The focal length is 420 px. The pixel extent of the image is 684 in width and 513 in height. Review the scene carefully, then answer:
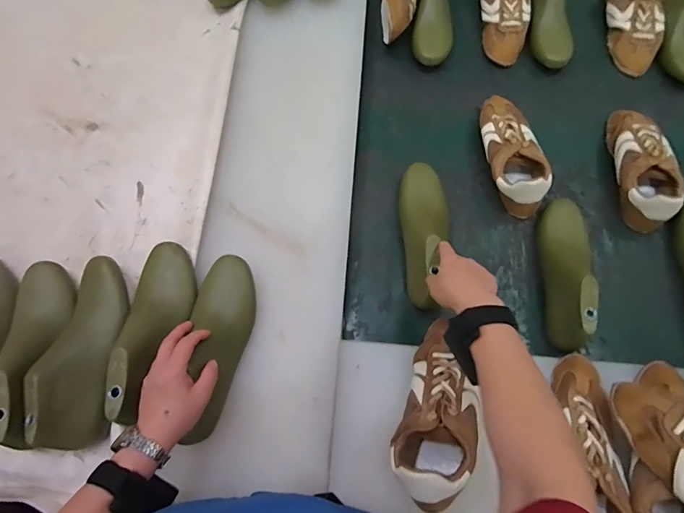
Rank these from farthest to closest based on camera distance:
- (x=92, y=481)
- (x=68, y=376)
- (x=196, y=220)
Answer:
(x=196, y=220) > (x=68, y=376) > (x=92, y=481)

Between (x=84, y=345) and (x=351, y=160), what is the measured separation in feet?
1.581

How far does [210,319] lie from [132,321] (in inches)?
3.82

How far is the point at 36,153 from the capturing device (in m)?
0.735

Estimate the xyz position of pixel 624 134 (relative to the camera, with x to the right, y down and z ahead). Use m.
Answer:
(0.489, -0.212, 0.723)

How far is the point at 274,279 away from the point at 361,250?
15.2 cm

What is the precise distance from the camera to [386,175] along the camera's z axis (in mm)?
741

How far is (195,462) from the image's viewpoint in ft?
1.700

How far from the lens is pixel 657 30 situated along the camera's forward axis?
0.822 metres

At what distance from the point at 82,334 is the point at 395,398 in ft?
1.358

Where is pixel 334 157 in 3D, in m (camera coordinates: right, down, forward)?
(-0.013, -0.169, 0.716)

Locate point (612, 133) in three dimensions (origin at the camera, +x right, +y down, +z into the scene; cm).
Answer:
(48.6, -22.1, 74.9)

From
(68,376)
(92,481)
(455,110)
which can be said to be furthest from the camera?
(455,110)

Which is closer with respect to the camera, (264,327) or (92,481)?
(92,481)

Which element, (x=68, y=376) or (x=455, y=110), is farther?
(x=455, y=110)

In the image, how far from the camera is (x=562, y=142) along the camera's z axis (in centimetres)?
77.4

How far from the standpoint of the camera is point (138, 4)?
2.754 ft

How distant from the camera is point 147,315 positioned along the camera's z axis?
55.2cm

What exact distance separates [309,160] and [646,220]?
0.565 meters

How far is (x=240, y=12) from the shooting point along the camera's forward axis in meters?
0.819

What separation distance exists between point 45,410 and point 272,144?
0.486 metres

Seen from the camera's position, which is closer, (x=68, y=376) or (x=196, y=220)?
(x=68, y=376)

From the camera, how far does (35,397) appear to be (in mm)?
482
